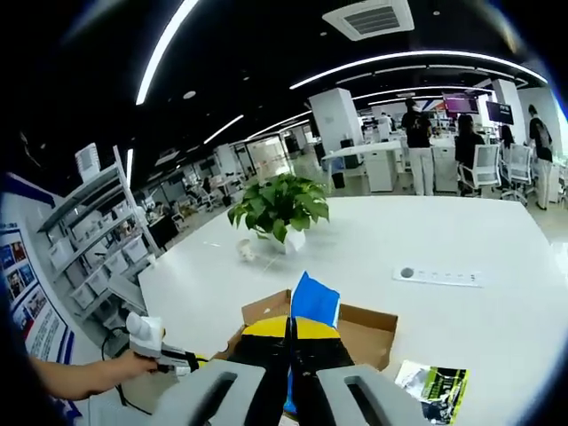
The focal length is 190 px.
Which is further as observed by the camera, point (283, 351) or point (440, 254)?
point (440, 254)

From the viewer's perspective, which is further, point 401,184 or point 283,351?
point 401,184

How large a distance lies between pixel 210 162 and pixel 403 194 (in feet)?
18.890

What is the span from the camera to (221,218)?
5.386ft

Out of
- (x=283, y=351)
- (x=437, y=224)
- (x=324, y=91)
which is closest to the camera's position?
(x=283, y=351)

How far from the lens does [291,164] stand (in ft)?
18.377

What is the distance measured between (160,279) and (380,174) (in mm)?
3213

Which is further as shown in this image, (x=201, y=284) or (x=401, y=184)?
(x=401, y=184)

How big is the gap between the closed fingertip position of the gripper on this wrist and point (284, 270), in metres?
0.552

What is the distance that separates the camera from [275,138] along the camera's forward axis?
5552 mm

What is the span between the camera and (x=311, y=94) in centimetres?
460.9

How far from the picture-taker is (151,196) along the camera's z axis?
15.658 feet

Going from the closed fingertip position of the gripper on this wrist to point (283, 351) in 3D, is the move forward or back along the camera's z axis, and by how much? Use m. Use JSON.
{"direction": "back", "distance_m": 0.060}

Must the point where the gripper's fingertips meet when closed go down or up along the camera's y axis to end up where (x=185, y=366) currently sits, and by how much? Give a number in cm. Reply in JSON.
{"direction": "down", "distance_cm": 20.5}

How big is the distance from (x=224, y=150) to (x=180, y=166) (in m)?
1.636

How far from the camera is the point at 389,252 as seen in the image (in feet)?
1.848

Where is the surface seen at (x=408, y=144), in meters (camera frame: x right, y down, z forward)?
(1.646, -1.198, 2.080)

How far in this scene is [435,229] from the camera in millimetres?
561

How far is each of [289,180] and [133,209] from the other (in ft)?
6.035

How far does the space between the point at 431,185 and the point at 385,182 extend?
840mm

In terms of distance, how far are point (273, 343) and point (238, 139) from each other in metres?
6.483

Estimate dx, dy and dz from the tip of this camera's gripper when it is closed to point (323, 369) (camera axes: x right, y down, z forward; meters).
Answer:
(0.000, -0.005, -0.075)

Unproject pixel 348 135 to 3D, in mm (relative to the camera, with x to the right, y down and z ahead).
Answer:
(1618, -2689, 4740)

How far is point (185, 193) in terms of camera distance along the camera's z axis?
18.026 ft

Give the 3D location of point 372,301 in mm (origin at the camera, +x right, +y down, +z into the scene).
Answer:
(206, 185, 425)

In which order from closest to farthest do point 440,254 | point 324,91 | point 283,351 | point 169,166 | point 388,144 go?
1. point 283,351
2. point 440,254
3. point 388,144
4. point 324,91
5. point 169,166

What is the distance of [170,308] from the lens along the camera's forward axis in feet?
2.079
